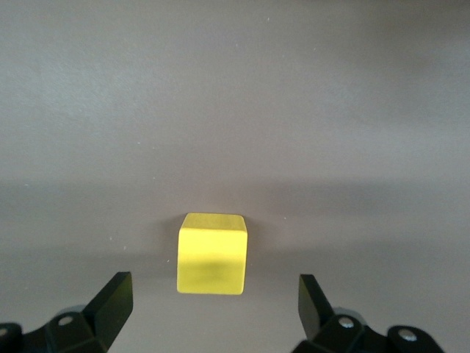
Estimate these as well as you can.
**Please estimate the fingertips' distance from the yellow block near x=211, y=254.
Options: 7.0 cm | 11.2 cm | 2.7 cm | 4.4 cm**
4.4 cm

